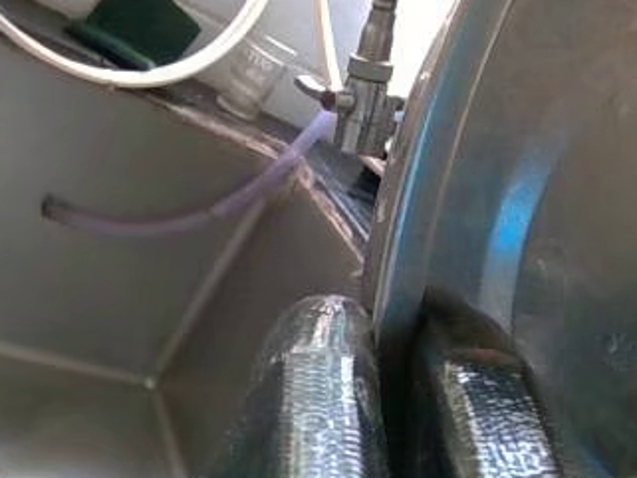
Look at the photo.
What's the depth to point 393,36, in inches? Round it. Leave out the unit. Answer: 17
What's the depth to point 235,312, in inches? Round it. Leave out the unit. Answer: 23
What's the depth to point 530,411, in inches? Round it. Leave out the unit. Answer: 3
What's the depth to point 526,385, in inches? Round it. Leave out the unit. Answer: 3
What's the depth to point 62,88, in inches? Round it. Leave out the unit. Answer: 20
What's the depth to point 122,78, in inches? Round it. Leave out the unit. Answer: 19
